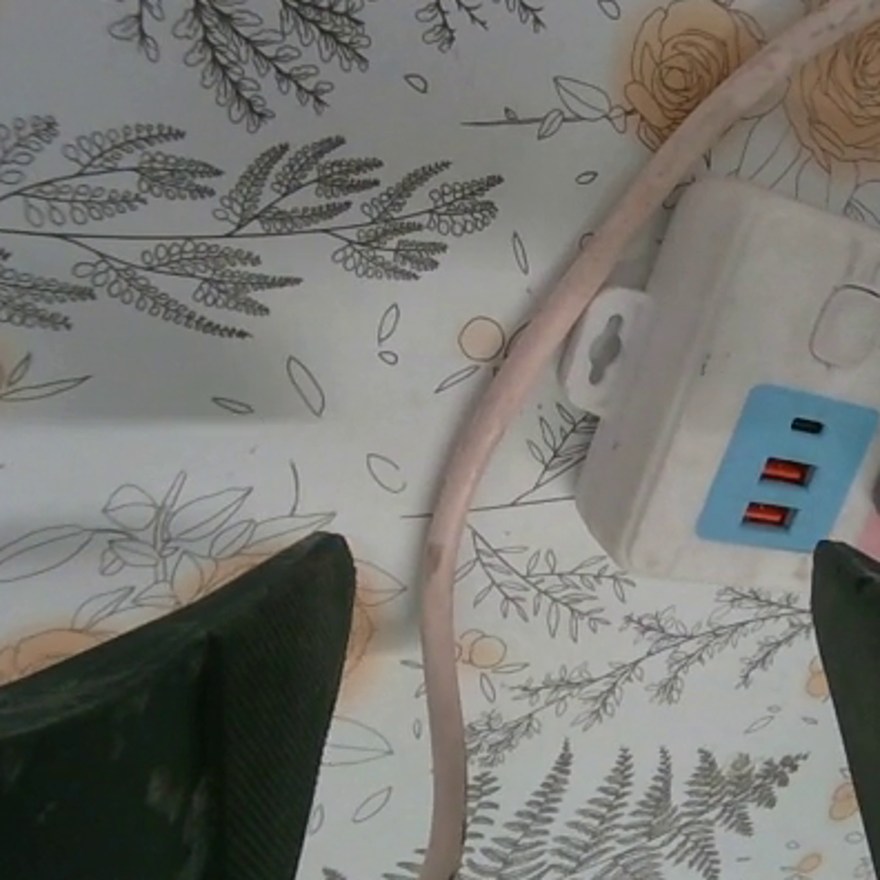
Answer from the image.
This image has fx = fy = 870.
**Question:** how far sideways is the white power strip from the tool tip
**Answer:** right 3.7 cm

**Question:** What is the remaining forward travel for the fingers to reach the white power strip?
**Answer:** 4.0 cm

